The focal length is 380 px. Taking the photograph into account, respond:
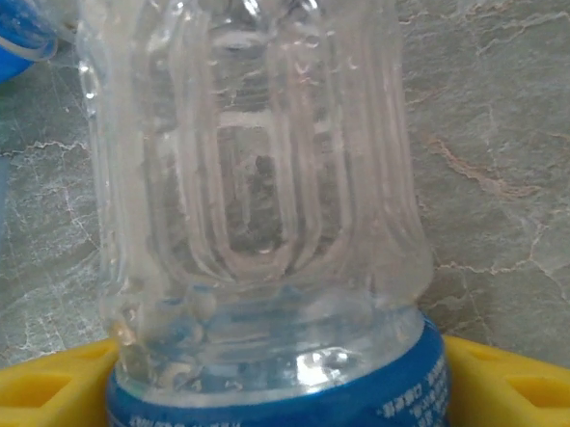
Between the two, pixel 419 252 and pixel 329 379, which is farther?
pixel 419 252

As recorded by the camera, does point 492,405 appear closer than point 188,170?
Yes

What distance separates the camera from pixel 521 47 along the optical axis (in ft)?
0.316

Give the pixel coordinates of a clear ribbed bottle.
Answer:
(263, 225)

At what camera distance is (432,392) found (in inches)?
2.57

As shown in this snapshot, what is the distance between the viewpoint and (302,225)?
108 millimetres

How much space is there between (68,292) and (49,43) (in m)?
0.077

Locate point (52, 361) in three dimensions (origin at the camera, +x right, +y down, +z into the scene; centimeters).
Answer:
(-4.7, 3.0, 7.6)

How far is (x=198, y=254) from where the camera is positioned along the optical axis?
0.112 m

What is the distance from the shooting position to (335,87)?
105 mm

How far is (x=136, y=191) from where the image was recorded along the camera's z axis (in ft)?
0.384

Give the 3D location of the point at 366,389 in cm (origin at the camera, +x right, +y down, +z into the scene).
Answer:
(1.3, 2.8, 6.0)

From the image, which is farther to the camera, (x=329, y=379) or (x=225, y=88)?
(x=225, y=88)

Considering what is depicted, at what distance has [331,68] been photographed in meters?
0.105

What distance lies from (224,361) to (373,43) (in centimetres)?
8.9

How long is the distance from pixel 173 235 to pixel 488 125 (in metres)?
0.094

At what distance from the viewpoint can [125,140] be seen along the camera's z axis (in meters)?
0.117

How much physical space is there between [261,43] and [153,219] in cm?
6.1
